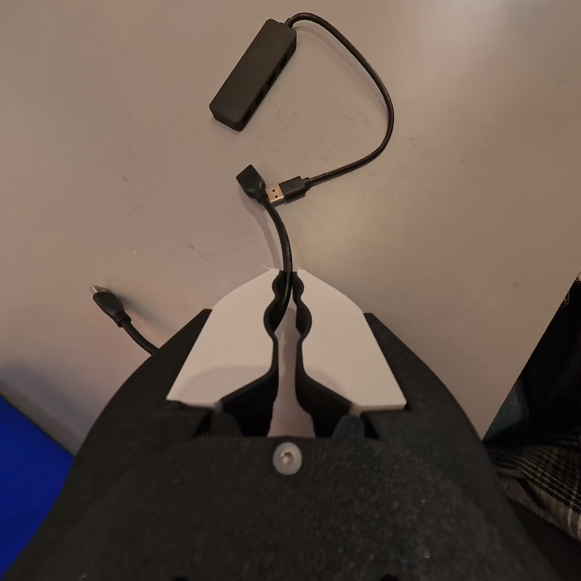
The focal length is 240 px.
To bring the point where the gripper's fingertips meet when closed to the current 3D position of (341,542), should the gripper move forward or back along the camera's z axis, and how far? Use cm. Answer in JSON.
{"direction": "back", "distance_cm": 10.4}

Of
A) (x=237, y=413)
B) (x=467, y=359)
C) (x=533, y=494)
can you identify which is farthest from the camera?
(x=533, y=494)

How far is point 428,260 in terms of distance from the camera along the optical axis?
0.649ft

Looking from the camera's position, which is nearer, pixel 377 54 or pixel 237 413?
pixel 237 413

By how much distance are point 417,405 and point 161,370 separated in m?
0.072

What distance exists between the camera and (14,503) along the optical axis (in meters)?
0.140

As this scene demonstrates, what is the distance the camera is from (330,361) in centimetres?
7.5

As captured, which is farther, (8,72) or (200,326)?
(8,72)

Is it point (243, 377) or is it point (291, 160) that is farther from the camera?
point (291, 160)

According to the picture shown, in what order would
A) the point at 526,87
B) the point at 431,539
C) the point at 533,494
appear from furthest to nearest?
the point at 533,494, the point at 526,87, the point at 431,539

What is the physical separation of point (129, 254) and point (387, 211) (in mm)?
221

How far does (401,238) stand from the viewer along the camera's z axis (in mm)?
200

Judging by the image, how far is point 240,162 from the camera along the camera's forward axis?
212mm

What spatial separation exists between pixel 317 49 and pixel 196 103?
0.120m

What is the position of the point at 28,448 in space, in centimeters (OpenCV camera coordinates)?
(-18.6, 11.2, 17.3)

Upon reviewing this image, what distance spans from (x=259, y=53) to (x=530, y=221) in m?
0.267

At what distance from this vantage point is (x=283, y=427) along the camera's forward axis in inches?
7.39

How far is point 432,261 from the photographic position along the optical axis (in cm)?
19.8

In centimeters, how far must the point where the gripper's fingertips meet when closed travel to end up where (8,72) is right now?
33.9

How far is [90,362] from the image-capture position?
0.198 m

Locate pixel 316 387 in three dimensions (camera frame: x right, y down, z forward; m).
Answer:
(0.007, 0.027, 0.068)

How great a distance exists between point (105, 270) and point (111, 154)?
0.105 meters

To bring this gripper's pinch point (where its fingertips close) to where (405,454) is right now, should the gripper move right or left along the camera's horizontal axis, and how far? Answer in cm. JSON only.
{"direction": "right", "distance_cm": 2.5}

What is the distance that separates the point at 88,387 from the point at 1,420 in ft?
0.179

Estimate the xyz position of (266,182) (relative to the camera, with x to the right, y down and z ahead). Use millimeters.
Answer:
(-21, -93, 210)

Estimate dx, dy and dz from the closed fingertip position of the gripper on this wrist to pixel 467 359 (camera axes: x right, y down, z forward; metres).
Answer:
(0.137, 0.063, 0.045)

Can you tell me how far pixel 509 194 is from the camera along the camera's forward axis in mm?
201
